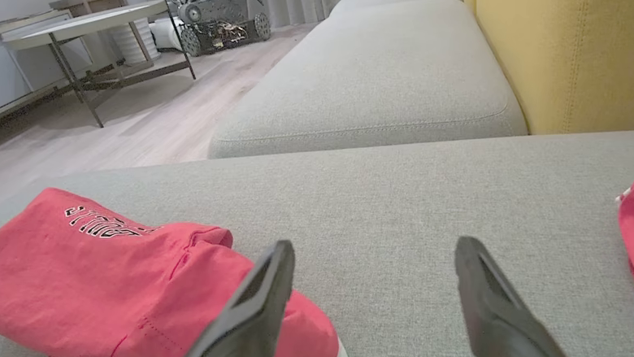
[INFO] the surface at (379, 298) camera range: 266mm
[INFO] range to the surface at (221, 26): 3391mm
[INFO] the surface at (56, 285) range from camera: 285mm
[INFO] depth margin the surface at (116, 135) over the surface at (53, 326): 1765mm
